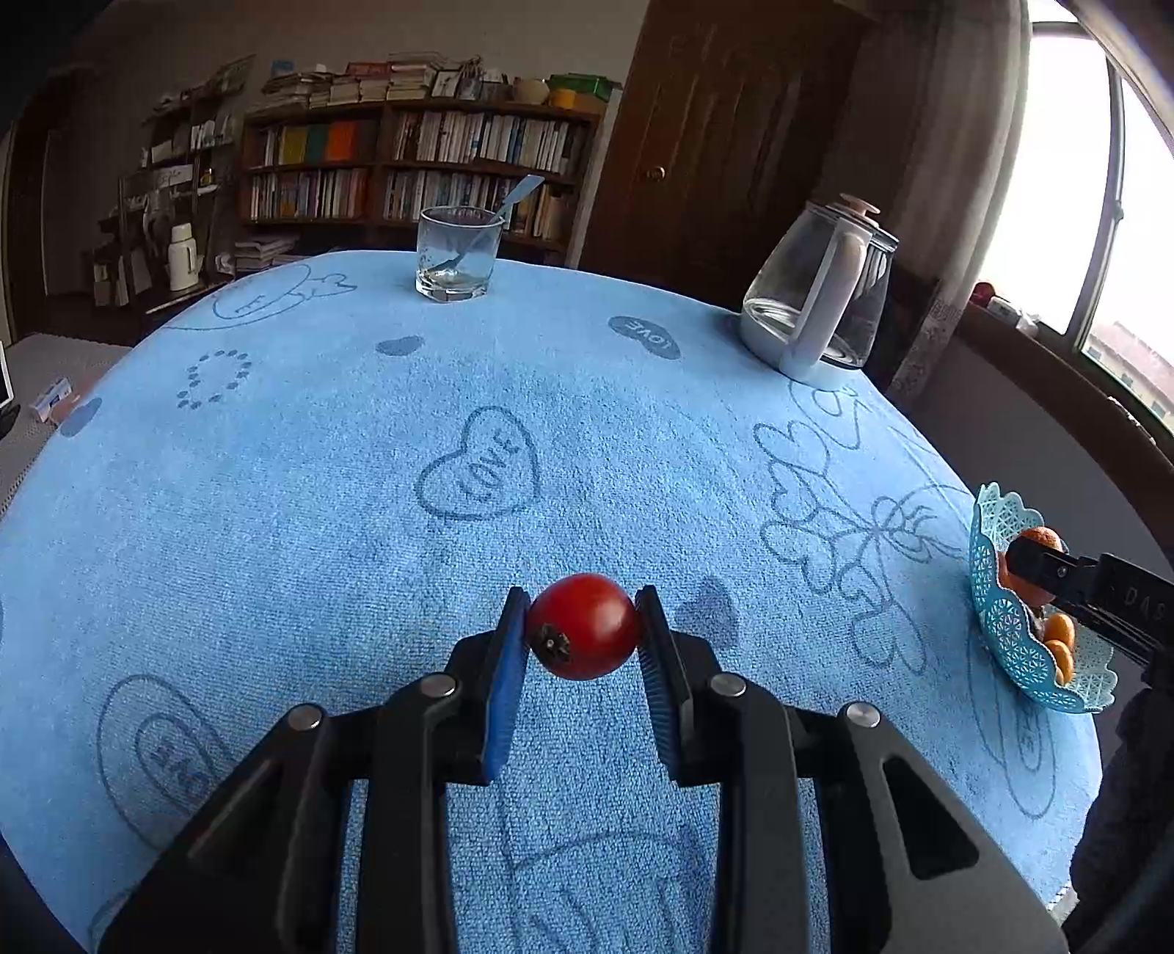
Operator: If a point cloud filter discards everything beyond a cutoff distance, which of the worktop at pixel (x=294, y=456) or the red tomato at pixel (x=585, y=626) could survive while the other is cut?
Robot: The red tomato.
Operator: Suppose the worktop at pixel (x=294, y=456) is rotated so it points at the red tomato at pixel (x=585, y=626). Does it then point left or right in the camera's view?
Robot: Right.
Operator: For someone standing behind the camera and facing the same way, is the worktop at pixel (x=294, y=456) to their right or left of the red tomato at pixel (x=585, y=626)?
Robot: Left.
